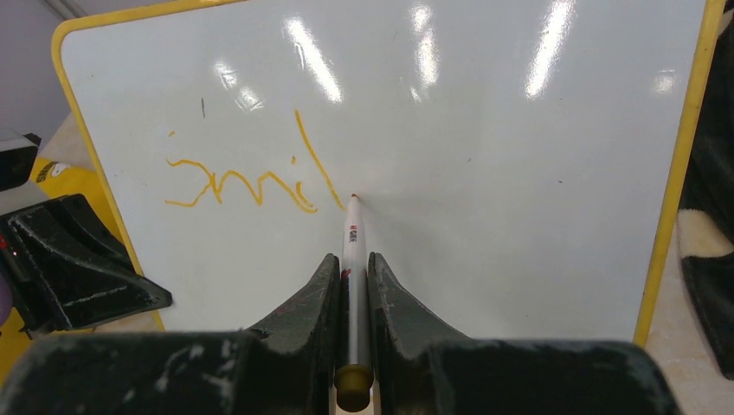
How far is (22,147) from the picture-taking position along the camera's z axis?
27.1 centimetres

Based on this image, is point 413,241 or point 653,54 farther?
point 413,241

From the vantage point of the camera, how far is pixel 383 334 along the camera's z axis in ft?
0.257

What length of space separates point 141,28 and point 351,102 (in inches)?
5.16

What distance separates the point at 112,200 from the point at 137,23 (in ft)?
0.415

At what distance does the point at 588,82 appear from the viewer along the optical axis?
164 millimetres

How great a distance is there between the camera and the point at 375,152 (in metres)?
0.202

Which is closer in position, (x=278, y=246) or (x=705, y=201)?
(x=278, y=246)

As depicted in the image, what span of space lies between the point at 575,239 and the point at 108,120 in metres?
0.290

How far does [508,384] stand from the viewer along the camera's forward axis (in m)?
0.032

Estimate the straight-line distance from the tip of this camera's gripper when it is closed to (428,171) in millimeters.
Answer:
73

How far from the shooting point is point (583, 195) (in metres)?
0.183

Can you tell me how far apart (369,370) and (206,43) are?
19.5 centimetres

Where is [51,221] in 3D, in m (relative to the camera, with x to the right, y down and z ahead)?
(-0.237, 0.009, 0.278)

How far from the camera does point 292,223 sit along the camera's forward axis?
0.771ft

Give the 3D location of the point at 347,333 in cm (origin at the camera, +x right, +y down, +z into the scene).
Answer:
(-0.5, 3.3, 9.9)

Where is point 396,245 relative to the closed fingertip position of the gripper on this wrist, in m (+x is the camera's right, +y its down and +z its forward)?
(0.021, 0.000, 0.072)

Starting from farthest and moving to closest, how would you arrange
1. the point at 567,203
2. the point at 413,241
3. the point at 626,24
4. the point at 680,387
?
1. the point at 680,387
2. the point at 413,241
3. the point at 567,203
4. the point at 626,24

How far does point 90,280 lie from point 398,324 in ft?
0.974

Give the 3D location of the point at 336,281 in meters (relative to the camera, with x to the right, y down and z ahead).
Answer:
(-0.009, 0.022, 0.114)

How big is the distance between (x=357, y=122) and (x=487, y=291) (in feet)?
0.400

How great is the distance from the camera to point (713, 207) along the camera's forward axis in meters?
0.302

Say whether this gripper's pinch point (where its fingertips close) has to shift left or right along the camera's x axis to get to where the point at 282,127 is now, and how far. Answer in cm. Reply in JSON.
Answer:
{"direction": "left", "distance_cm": 4.4}

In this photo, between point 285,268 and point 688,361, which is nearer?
point 285,268

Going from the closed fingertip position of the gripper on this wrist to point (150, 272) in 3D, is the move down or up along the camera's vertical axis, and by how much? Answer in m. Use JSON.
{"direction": "down", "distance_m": 0.029}

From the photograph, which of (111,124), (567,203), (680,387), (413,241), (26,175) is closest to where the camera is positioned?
(567,203)

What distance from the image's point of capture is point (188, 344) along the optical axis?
0.034m
